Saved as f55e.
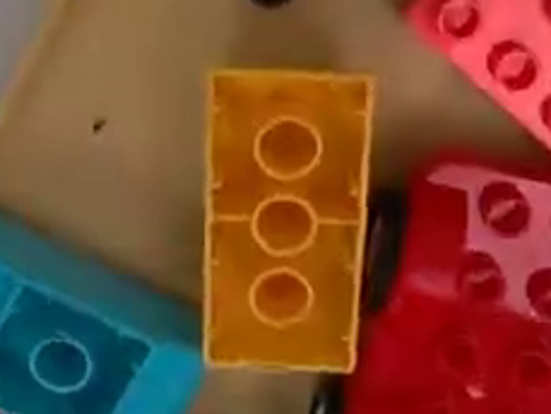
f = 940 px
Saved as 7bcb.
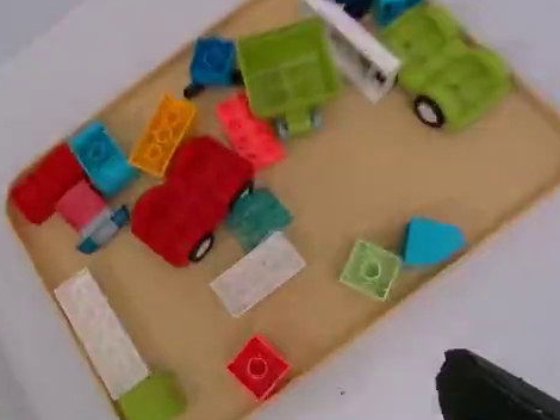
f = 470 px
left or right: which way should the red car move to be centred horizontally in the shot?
right

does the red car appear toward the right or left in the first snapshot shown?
right

